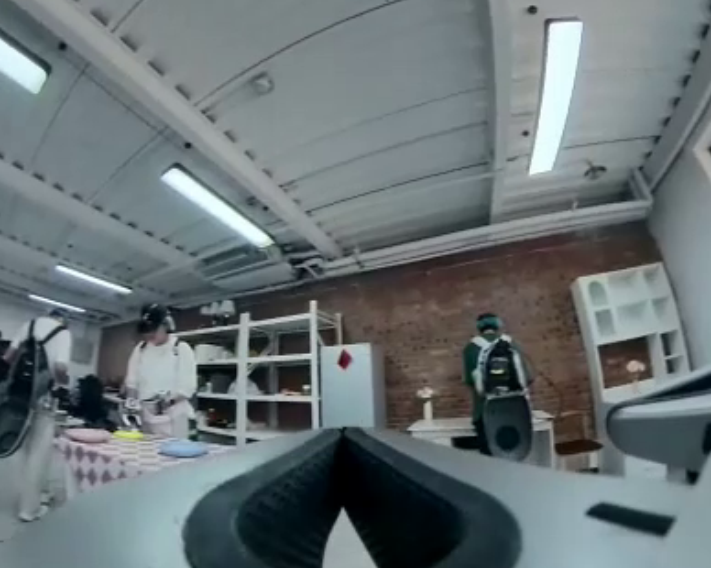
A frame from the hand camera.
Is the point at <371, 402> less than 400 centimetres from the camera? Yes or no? Yes
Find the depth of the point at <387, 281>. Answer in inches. 131.1 inches, roughly.
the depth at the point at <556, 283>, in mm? Estimated at 2573 millimetres.
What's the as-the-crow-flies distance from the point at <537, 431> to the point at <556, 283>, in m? Approximately 1.494 metres.
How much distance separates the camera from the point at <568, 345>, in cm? Approximately 235.9 centimetres.
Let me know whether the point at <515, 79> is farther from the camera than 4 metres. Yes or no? No
